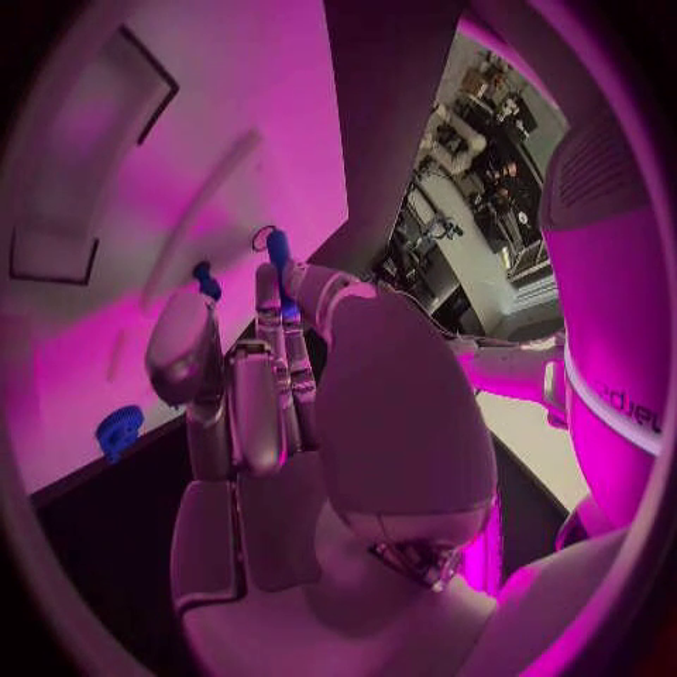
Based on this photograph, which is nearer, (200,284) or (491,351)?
(200,284)

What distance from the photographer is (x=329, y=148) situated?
0.367ft

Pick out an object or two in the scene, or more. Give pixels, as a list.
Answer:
- peg (275, 254)

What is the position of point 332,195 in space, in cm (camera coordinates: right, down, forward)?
(-0.2, -10.9, 16.3)

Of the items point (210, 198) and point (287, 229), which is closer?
point (210, 198)

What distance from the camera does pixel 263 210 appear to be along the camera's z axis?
0.11m

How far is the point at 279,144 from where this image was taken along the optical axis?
0.08m

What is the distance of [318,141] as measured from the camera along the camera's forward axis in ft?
0.33

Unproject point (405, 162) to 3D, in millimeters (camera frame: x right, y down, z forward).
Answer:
(98, -193, 210)

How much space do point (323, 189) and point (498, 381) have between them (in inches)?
17.88

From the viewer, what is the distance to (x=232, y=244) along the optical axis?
11.2 centimetres

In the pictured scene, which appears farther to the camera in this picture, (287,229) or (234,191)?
(287,229)

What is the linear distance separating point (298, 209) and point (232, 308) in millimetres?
101

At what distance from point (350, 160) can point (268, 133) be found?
92 millimetres

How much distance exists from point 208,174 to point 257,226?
0.06 metres

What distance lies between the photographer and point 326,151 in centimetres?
11.3

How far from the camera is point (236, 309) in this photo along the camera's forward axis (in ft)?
0.61

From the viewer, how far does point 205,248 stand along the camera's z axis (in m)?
0.10
